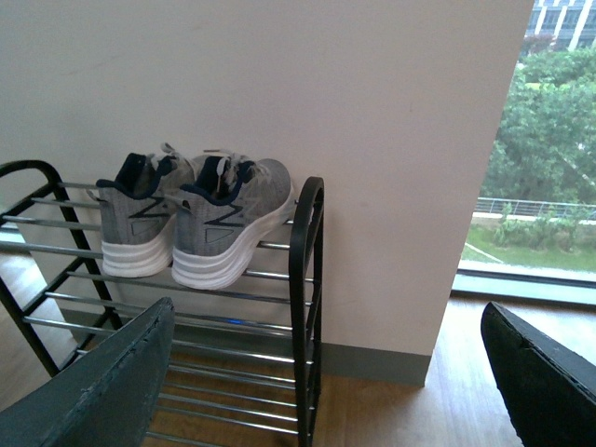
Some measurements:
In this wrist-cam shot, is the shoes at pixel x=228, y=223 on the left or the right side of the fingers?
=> Left
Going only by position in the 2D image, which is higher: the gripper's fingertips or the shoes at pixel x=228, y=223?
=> The shoes at pixel x=228, y=223
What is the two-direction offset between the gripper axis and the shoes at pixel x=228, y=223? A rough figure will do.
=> Left by 9 centimeters, down by 13 centimeters
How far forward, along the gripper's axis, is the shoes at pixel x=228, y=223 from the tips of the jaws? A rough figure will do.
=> Roughly 29 centimeters
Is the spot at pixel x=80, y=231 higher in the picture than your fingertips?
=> Yes
